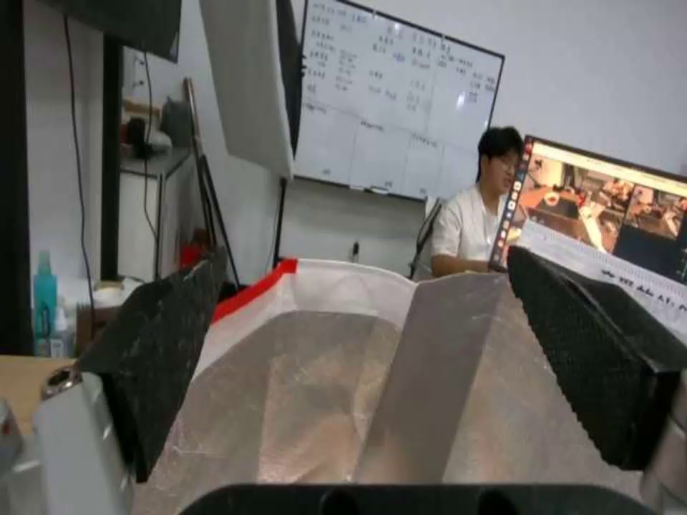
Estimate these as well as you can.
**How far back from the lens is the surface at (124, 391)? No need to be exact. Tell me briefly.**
Close to 72 millimeters.

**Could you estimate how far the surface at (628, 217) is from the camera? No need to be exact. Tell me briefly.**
Roughly 1064 millimeters.

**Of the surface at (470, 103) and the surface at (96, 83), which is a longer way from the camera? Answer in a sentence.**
The surface at (470, 103) is the more distant one.

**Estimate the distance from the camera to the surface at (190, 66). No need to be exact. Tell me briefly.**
2489 millimeters, roughly.

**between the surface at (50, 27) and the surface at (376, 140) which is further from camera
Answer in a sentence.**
I think the surface at (376, 140).

